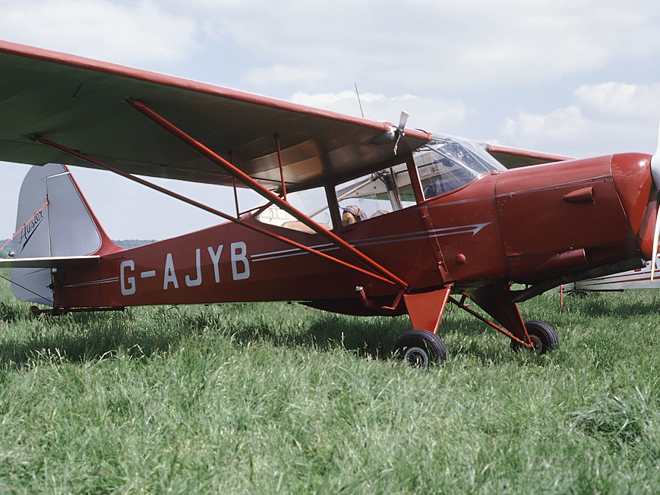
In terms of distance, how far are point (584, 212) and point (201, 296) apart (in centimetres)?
430

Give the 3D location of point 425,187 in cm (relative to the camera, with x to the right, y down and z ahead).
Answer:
(94, -59, 527)

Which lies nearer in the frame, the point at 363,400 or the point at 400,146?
the point at 363,400

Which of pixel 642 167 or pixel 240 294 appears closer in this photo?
pixel 642 167

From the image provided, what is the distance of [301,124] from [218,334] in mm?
2408

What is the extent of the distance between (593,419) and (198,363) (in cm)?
266

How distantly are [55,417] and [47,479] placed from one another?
2.47 feet

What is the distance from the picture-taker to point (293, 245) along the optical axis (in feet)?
17.8

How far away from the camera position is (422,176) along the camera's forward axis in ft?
17.5

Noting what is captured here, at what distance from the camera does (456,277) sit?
506cm

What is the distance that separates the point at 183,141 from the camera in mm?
4480

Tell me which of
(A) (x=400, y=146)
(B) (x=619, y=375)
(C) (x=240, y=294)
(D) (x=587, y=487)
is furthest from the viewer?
(C) (x=240, y=294)

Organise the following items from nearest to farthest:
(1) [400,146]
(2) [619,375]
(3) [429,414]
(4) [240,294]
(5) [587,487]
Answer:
(5) [587,487] < (3) [429,414] < (2) [619,375] < (1) [400,146] < (4) [240,294]

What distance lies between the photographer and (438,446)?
267 centimetres

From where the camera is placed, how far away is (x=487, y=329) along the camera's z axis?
23.5 ft

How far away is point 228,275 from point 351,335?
164cm

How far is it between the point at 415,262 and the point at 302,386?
215 cm

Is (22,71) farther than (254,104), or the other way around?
(254,104)

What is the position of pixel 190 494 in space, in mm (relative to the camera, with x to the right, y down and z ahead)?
(-589, 1041, 2200)

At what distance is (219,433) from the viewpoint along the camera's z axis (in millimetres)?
2769

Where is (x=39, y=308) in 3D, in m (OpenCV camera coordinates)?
(-4.64, 0.97, 8.25)

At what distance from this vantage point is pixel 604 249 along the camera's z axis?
4516 mm

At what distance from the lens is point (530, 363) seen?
4955 millimetres
